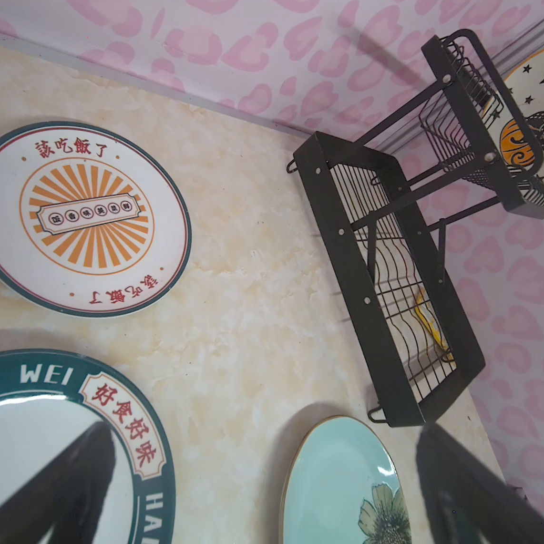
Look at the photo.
the lettered plate located at (78, 223) L/R of the gripper: left
finger-to-pale blue flowered plate located at (342, 503) gap: 34 centimeters
the lettered plate located at (78, 223) axial distance ahead of gripper: 21 centimeters
